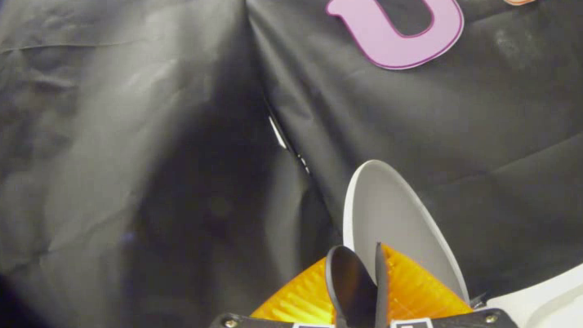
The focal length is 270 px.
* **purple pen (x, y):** Not in view.
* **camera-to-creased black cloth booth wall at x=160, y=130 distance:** 0.389 metres.
